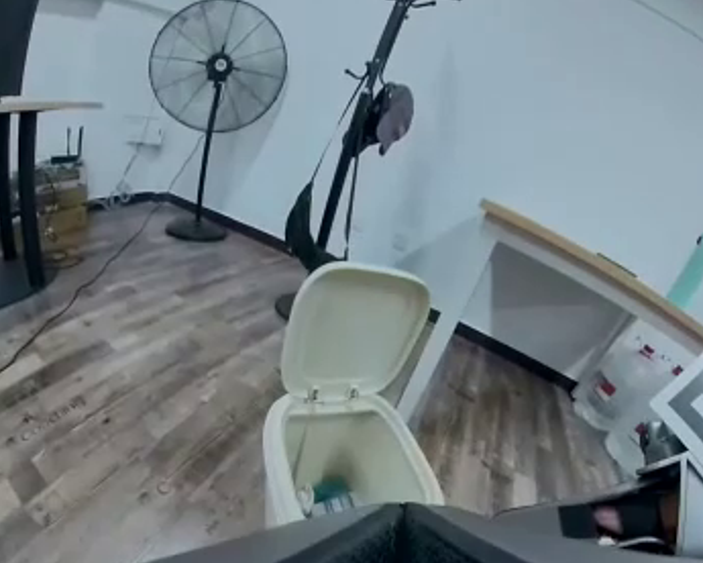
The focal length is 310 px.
Query: in the picture how much farther away the surface at (170, 217) is than the surface at (516, 127)
Result: 0.92 metres
Query: From where the camera stands, is the surface at (591, 100) or the surface at (314, 468) closer?
Result: the surface at (314, 468)
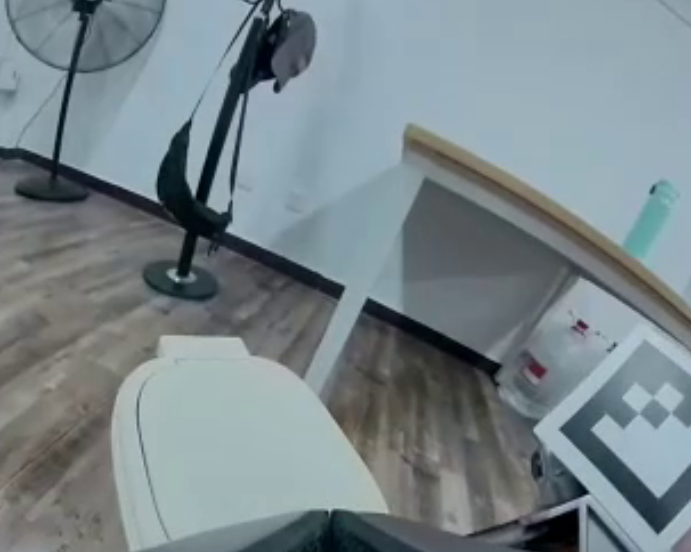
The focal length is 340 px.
Query: in the picture how much farther away the surface at (468, 309) is than the surface at (527, 459)
Result: 0.60 metres
Query: From where the camera stands, is the surface at (78, 80) or the surface at (37, 471) closer?
Result: the surface at (37, 471)
